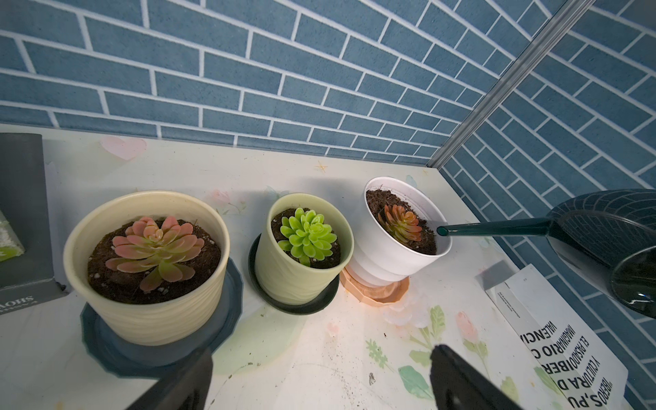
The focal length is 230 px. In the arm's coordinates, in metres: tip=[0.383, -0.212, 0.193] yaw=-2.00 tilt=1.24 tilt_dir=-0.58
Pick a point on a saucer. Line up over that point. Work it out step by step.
Saucer: at (295, 308)
Where the gripper would land: (245, 401)
Error right in the picture ≈ 0.039 m
Error up in the picture ≈ 0.087 m
Picture right, in the arm's axes = (cos(yaw), sin(yaw)) = (cos(-2.00), sin(-2.00)) = (-0.416, -0.909)
Picture up, in the arm's axes = (-sin(yaw), cos(yaw)) = (0.909, -0.416)
Move = error right * picture right + error up * picture up = 0.039 * (-0.416, -0.909) + 0.087 * (0.909, -0.416) = (0.063, -0.072) m
Goal = tip + move = (0.383, -0.212) + (0.063, -0.072) = (0.446, -0.284) m
Length of the move = sqrt(0.063^2 + (-0.072)^2) = 0.096 m
Lined up before the move (within 0.02 m)? 0.096 >= 0.02, so no
